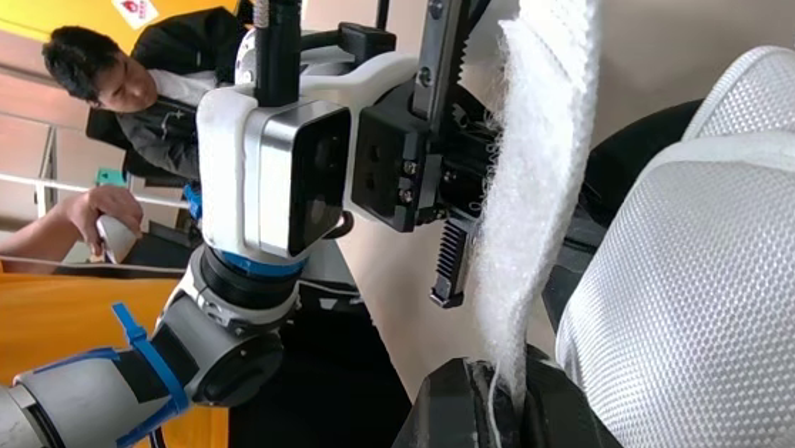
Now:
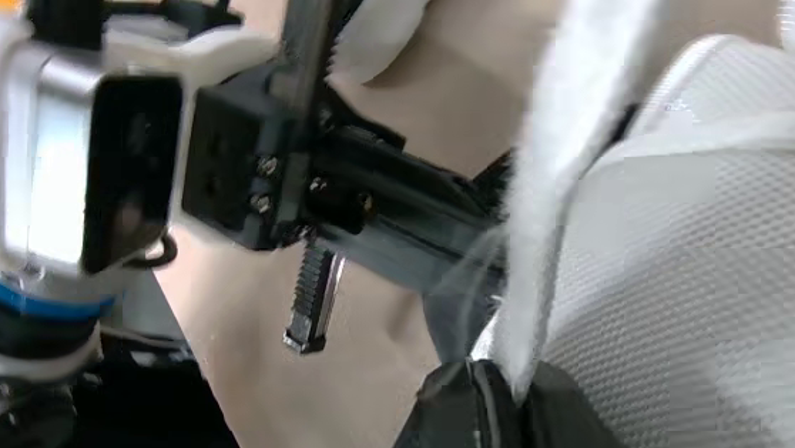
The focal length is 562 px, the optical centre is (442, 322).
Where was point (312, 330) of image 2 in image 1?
[452, 289]
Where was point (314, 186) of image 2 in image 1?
[446, 178]
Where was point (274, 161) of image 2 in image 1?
[413, 165]
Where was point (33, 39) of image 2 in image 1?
[259, 108]
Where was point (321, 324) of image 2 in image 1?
[459, 284]
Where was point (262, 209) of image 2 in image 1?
[407, 199]
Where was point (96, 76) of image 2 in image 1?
[296, 127]
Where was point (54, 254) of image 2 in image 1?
[274, 243]
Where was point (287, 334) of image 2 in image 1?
[432, 291]
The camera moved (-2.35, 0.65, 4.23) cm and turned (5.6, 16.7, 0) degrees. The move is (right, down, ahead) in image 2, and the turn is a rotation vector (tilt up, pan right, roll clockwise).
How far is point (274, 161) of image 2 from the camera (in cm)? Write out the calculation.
In image 1: (413, 165)
Lens distortion: small
Without the rotation = (413, 165) rotated by (-5.6, -16.7, 0) degrees = (244, 216)
Parallax in y = 216 - 161 = 55 px
Pixels from centre = 216 - 322 = -106 px
Depth = (focal length * move down - pixels from centre * move ahead) / parallax = (562 * 0.65 - (-106) * 4.23) / 55 = (365.3 - (-448.38)) / 55 = 813.68 / 55 = 14.8 cm
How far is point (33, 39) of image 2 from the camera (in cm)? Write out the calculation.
In image 1: (259, 108)
Lens distortion: small
Without the rotation = (259, 108) rotated by (-5.6, -16.7, 0) degrees = (63, 142)
Parallax in y = 142 - 39 = 103 px
Pixels from centre = 142 - 322 = -180 px
Depth = (focal length * move down - pixels from centre * move ahead) / parallax = (562 * 0.65 - (-180) * 4.23) / 103 = (365.3 - (-761.4)) / 103 = 1126.7 / 103 = 10.9 cm
